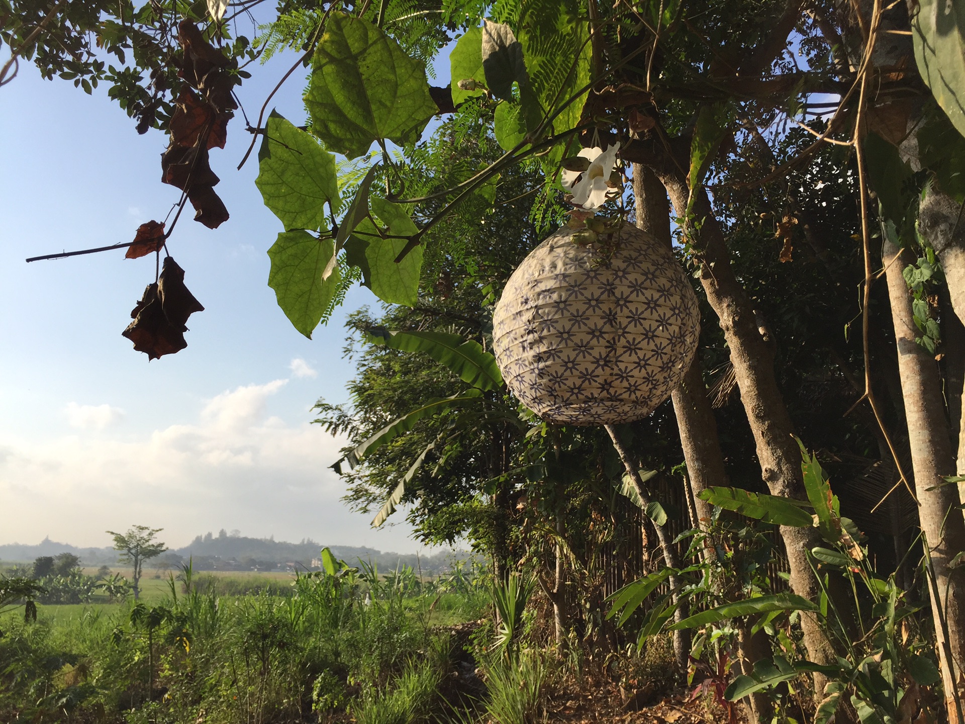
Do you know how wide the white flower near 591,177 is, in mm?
76
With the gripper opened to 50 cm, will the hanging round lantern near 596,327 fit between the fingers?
Yes.
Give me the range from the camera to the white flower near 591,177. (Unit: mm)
1036
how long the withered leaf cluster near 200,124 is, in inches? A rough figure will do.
9
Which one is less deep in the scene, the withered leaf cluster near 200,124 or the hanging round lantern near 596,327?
withered leaf cluster
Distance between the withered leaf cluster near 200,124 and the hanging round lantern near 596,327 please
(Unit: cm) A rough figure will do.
60
